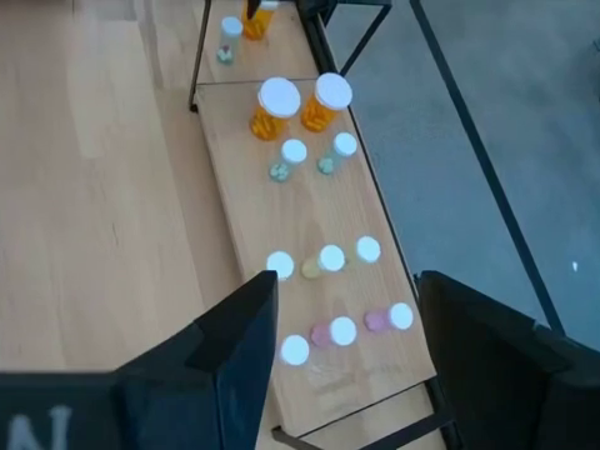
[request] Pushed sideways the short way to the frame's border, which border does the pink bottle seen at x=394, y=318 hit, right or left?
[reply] Right.
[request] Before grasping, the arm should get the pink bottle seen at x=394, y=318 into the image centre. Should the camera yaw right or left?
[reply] Right.
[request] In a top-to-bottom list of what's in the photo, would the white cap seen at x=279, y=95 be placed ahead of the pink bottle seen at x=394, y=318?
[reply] Yes.
